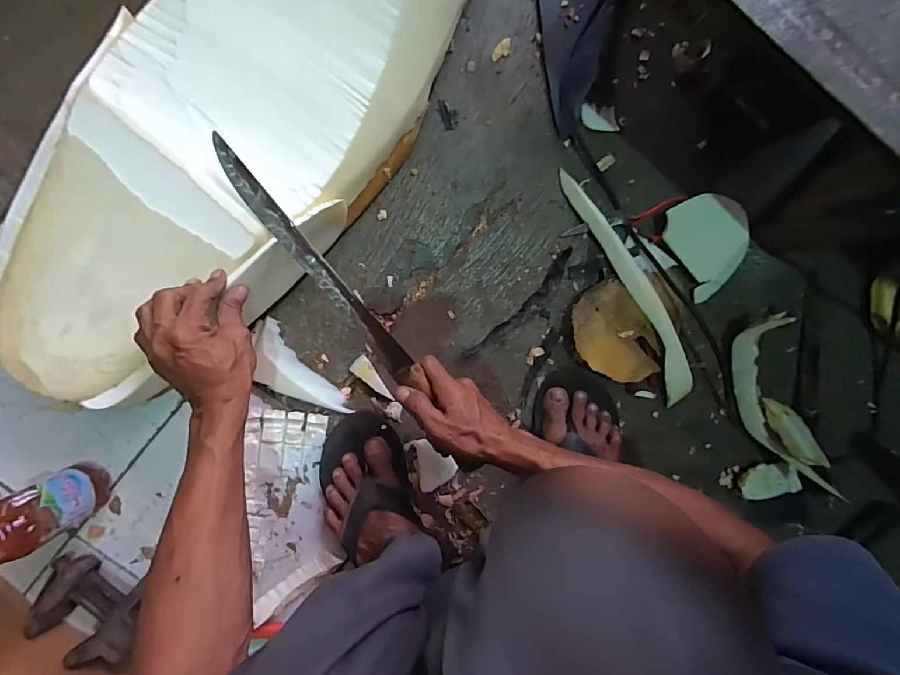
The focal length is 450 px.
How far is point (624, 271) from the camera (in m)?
0.560
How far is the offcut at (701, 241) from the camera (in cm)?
57.5
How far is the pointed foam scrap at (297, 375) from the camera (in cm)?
59.4
